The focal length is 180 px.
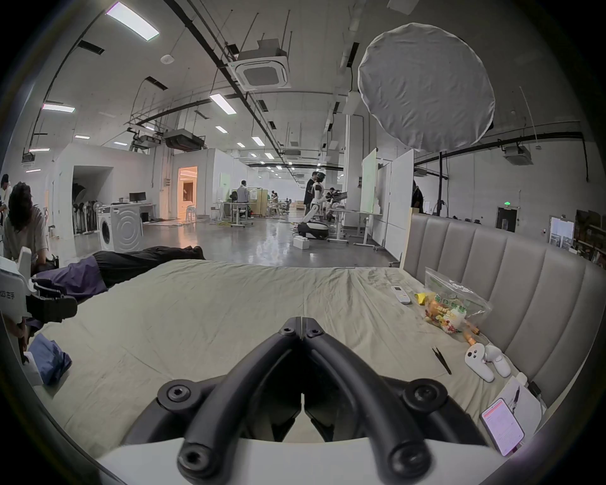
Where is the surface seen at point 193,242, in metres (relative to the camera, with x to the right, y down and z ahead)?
(-2.326, 0.004, 3.363)

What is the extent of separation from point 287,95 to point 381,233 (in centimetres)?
589.0

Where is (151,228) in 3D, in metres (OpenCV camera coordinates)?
(-5.062, -0.476, 4.542)

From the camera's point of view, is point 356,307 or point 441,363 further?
point 356,307

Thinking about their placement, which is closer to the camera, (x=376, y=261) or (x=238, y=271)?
(x=238, y=271)

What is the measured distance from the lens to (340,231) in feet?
14.14

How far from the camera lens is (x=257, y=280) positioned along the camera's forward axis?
0.81 m

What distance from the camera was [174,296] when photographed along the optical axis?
568 mm

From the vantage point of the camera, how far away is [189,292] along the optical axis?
61.6cm

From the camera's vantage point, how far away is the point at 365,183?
13.313 ft

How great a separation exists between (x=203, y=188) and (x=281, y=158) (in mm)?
3440

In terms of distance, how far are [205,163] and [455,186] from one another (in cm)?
1034.4

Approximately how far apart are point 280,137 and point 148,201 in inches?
248.07

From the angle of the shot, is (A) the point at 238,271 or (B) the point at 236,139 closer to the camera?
(A) the point at 238,271

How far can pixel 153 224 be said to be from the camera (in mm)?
5083

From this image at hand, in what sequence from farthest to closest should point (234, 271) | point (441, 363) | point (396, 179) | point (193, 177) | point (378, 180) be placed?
point (193, 177), point (378, 180), point (396, 179), point (234, 271), point (441, 363)

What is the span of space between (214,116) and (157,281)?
768.8 centimetres

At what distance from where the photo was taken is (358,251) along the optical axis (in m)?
3.34

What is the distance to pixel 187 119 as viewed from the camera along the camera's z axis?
16.279 ft

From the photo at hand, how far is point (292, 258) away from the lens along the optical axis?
2760 millimetres

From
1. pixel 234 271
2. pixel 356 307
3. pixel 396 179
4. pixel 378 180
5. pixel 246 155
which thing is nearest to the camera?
pixel 356 307

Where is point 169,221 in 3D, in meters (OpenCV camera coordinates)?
(-5.151, -0.827, 5.601)

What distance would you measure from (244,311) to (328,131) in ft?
25.09
